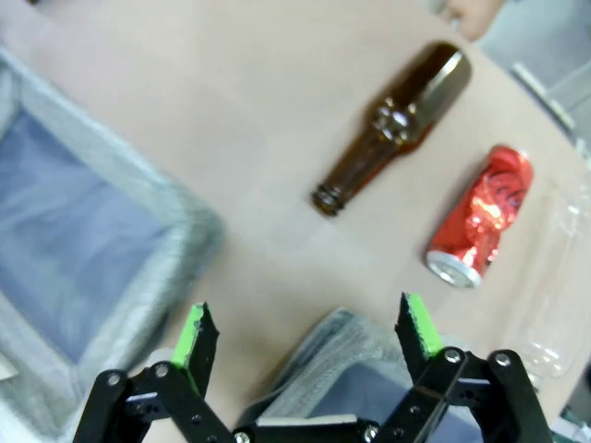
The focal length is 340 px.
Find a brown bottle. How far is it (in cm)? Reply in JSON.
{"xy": [391, 124], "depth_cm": 24.4}
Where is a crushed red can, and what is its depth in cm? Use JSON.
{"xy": [480, 218], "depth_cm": 24.3}
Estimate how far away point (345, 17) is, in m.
0.295
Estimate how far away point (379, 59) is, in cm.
29.4
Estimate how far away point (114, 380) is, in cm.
8.6
